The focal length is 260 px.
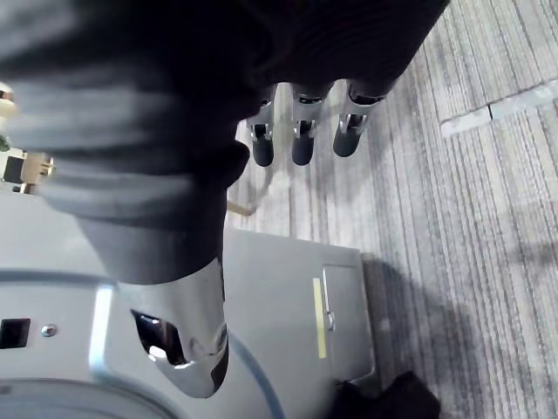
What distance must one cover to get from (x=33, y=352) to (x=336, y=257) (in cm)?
35.9

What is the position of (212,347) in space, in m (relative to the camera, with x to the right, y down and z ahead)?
(-0.016, 0.034, 0.069)

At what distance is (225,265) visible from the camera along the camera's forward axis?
11.32 inches

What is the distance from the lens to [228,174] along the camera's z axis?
5.7cm

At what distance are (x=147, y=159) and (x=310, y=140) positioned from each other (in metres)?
0.14

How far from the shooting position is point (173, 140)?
0.150ft

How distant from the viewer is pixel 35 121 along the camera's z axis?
0.143 ft

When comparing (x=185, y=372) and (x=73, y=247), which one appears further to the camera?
(x=73, y=247)

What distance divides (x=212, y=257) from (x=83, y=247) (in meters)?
0.20

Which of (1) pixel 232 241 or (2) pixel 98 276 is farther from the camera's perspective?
(1) pixel 232 241

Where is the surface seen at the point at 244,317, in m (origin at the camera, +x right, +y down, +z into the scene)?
(-0.030, 0.107, 0.287)

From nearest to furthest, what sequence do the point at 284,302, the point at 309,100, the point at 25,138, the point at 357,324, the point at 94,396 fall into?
the point at 25,138, the point at 309,100, the point at 94,396, the point at 284,302, the point at 357,324

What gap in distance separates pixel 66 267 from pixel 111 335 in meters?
0.06

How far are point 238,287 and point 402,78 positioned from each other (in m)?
0.45

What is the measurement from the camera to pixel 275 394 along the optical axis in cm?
28.8

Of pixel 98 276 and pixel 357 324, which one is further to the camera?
pixel 357 324

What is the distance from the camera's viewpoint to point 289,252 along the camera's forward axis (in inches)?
14.08

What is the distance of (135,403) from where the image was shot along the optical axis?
0.20m

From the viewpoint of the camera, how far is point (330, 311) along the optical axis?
38.0cm

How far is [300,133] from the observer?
0.17 meters

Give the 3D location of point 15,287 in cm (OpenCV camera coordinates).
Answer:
(-17.3, 4.6, 17.5)

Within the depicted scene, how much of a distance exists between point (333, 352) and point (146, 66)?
0.40m

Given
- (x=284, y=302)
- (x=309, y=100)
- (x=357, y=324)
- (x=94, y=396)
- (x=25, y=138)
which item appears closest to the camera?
(x=25, y=138)
